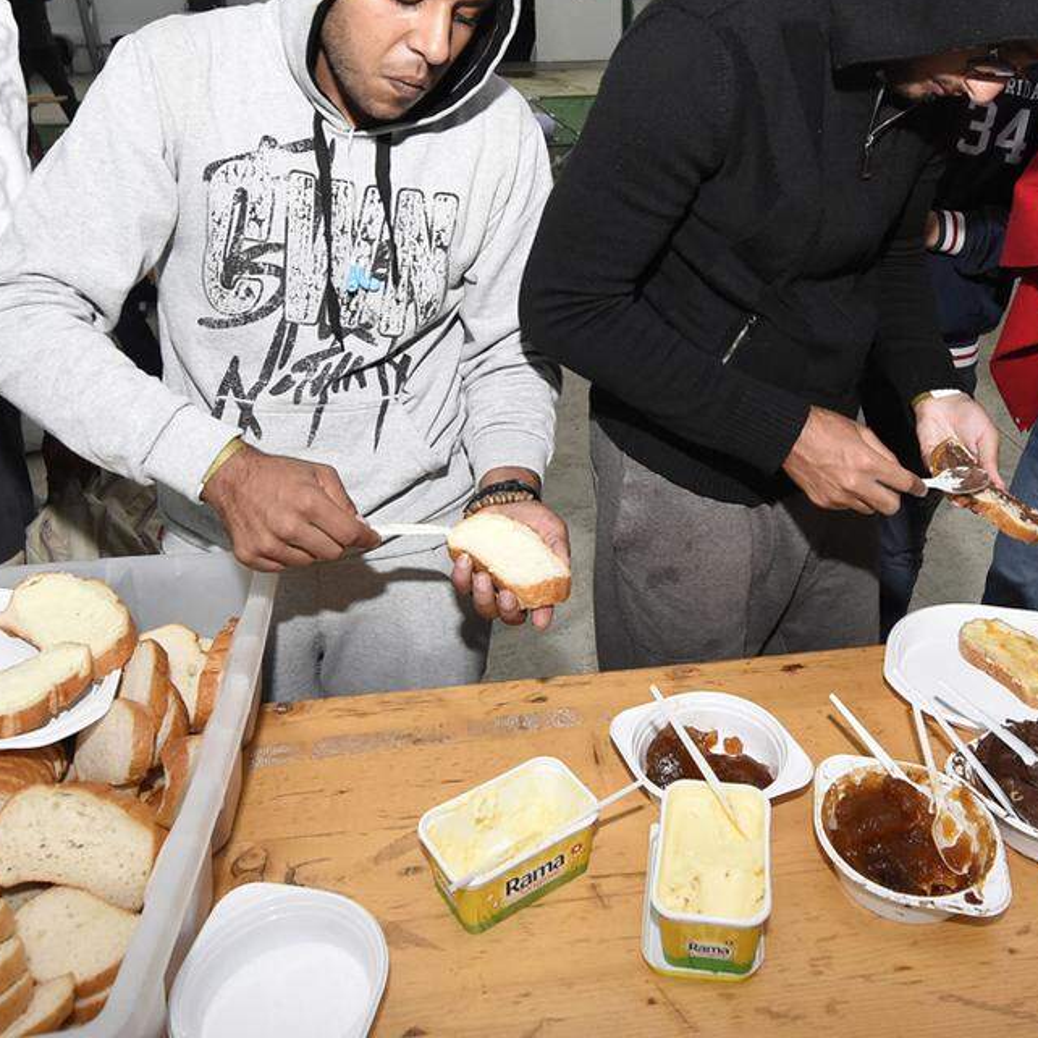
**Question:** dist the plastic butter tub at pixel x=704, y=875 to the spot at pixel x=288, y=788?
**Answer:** 33 centimeters.

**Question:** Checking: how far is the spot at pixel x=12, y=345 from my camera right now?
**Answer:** 94 centimeters.

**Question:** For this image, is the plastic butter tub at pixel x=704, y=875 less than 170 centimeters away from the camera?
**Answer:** Yes.

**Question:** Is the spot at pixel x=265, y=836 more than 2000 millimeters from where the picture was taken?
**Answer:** No.

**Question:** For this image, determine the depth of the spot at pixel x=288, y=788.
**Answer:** 90 centimeters.

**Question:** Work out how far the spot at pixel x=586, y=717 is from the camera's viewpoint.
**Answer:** 96 centimeters.

